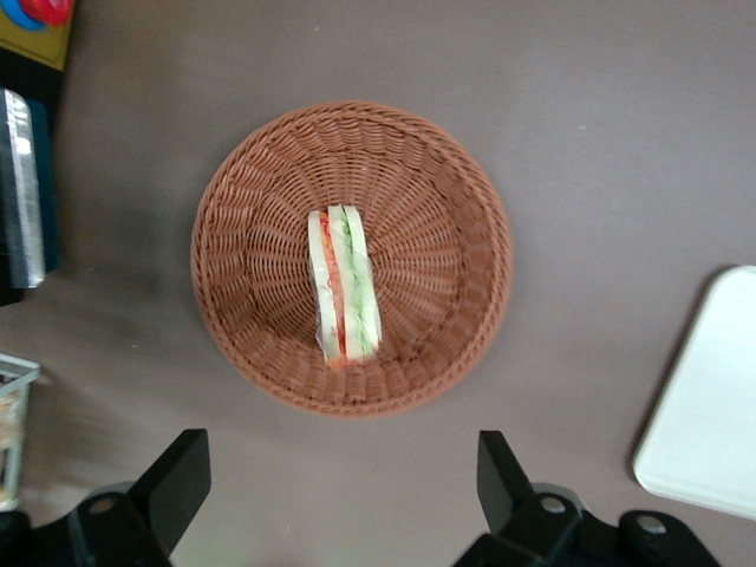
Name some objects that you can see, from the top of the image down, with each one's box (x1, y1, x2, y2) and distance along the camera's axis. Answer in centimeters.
- yellow box: [0, 8, 71, 71]; 40.1 cm
- brown wicker basket: [191, 102, 511, 417]; 45.1 cm
- wrapped sandwich: [308, 206, 382, 370]; 37.8 cm
- white plastic tray: [633, 266, 756, 519]; 49.8 cm

